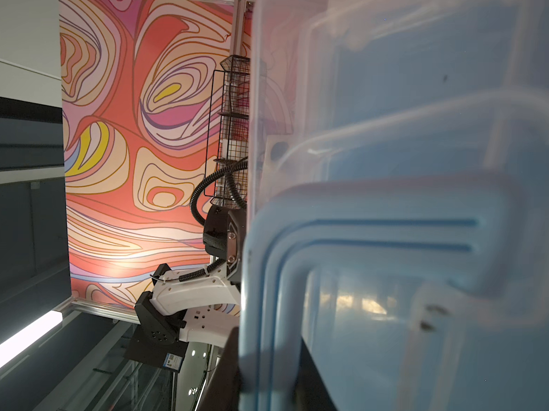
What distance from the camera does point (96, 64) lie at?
704 mm

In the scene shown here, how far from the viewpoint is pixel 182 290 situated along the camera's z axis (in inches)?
15.12

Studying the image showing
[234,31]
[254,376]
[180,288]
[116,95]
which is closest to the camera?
[254,376]

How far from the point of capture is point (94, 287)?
0.845 m

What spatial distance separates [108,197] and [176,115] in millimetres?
354

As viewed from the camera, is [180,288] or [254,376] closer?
[254,376]

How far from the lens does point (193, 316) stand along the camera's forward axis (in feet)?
1.494

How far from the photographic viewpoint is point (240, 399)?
0.205ft

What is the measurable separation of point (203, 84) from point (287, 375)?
2.600ft

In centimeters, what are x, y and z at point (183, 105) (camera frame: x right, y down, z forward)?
(-28.8, -29.6, 72.7)

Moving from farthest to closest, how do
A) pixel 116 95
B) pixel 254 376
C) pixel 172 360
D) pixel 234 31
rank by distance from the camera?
pixel 116 95
pixel 234 31
pixel 172 360
pixel 254 376

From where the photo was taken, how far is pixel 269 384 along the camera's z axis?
2.54 inches

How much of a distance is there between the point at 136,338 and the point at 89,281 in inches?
23.72

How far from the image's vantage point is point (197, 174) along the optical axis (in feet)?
2.512

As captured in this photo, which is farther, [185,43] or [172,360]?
[185,43]

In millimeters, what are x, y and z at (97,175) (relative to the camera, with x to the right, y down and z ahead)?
(-600, -94, 765)

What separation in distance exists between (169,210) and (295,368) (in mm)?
806

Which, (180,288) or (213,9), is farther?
(213,9)

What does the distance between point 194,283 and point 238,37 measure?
25.48 inches

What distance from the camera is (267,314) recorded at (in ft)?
0.224

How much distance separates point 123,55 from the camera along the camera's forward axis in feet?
2.298

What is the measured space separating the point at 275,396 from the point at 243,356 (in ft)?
0.046

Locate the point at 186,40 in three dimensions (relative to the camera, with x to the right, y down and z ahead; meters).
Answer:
(-0.265, -0.467, 0.694)
